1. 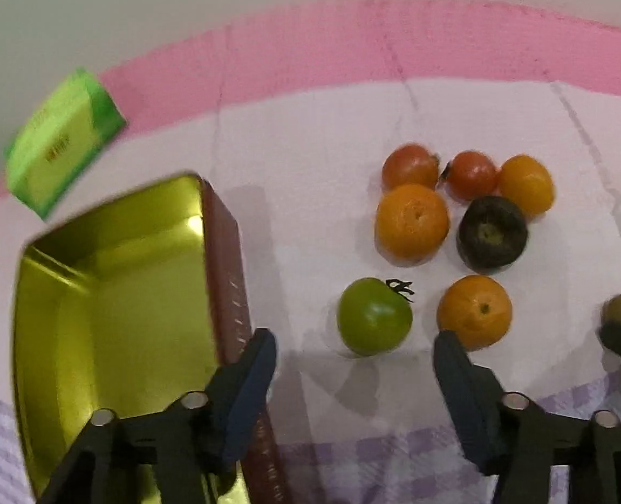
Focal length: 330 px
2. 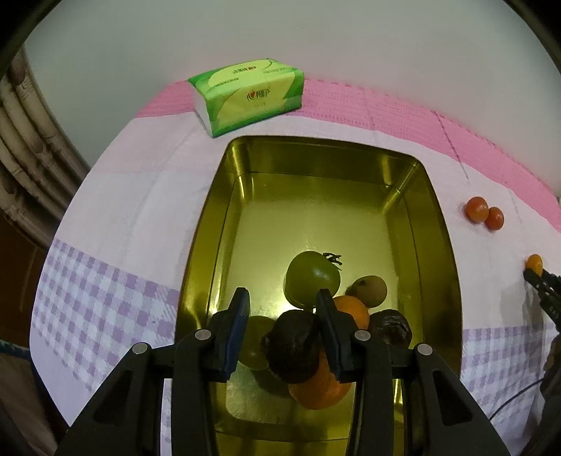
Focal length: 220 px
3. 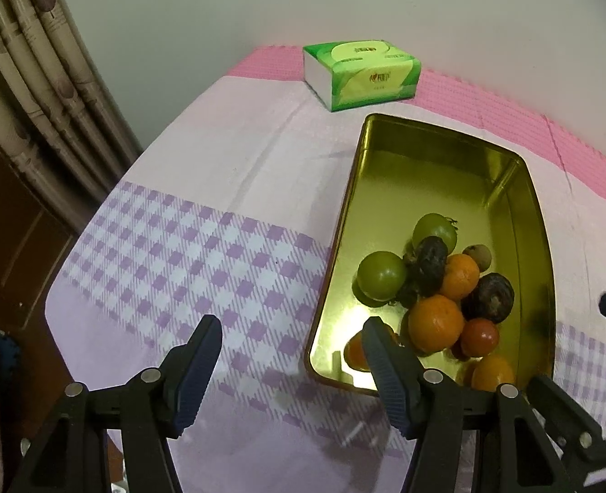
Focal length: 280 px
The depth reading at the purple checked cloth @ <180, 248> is 23.6 cm.
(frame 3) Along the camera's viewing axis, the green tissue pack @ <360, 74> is 28.2 cm out.
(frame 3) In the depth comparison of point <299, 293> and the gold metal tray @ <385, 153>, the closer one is point <299, 293>.
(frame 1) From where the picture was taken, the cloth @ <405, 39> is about 25.7 cm away.
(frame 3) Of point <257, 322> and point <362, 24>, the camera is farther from point <362, 24>.
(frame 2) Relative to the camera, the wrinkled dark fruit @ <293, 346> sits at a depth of 9.3 cm.
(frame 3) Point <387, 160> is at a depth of 27.1 cm.
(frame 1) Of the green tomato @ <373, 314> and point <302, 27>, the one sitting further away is point <302, 27>.
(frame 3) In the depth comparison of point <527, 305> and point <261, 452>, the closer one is point <261, 452>.
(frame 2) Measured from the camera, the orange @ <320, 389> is 9.7 cm away.
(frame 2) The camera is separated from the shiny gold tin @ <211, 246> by 14.8 cm.
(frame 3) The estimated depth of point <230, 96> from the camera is 36.1 cm.
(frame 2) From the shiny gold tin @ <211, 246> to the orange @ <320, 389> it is 11.7 cm.
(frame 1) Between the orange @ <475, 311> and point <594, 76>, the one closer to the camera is the orange @ <475, 311>.
